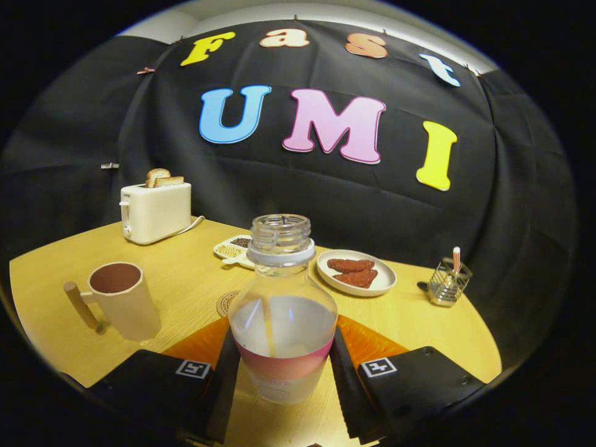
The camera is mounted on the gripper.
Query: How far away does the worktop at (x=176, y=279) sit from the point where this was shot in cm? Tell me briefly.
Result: 31.1 cm.
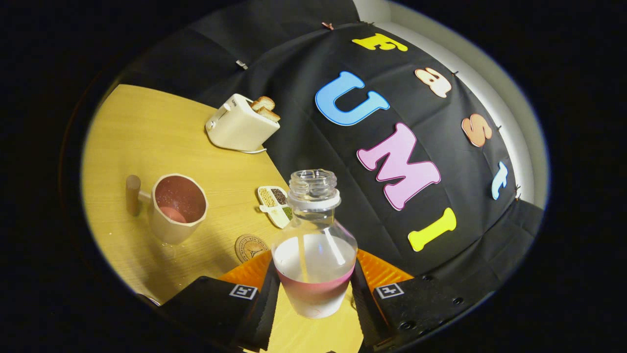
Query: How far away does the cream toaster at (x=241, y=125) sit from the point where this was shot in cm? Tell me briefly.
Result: 37.5 cm.
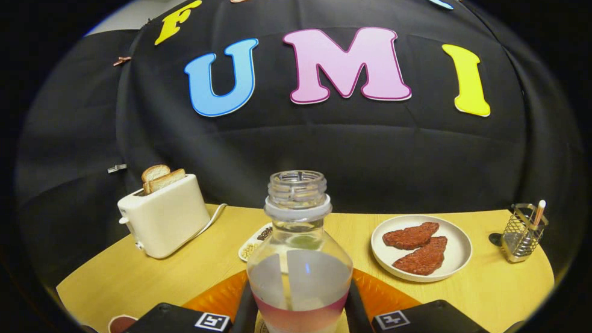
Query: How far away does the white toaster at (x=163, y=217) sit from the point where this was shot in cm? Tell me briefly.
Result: 33.7 cm.
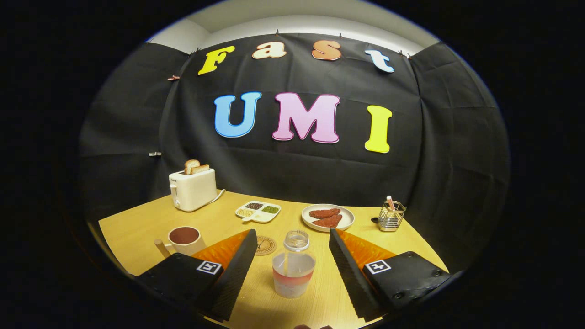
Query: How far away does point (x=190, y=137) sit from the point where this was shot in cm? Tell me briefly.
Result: 78.5 cm.
